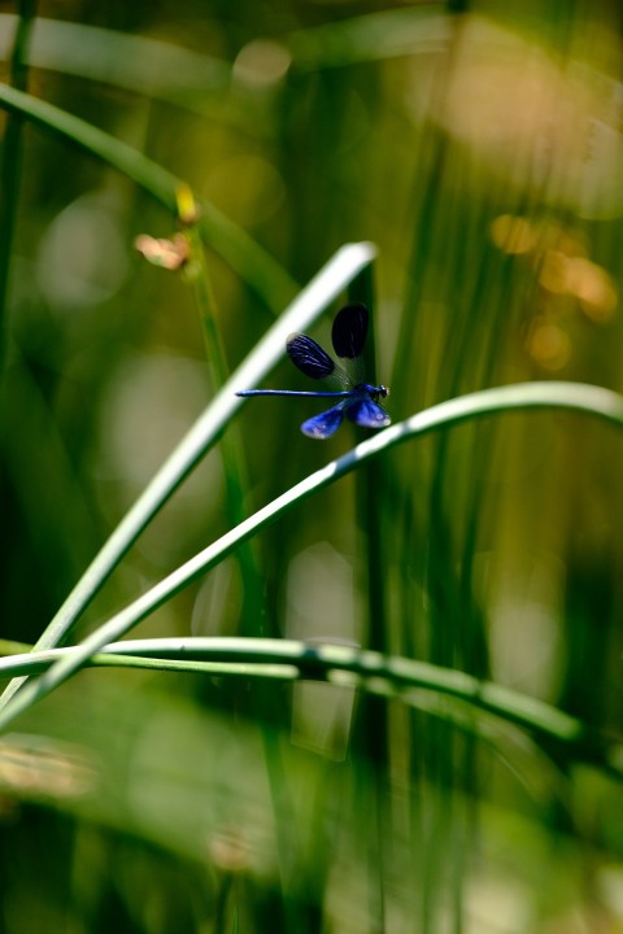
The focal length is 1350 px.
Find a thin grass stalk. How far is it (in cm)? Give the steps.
Location: (249, 593)
Endpoints: (192, 225), (301, 930)
Span in pixels = √((301 - 192)² + (930 - 225)²) = 713 px
Actual span ≈ 23.0 cm
Depth = focal length · actual span / span in pixels = 1350 · 23.0 / 713 = 43.5 cm
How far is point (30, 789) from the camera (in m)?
0.497
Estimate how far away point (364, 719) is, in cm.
51.3
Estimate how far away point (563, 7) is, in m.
0.579
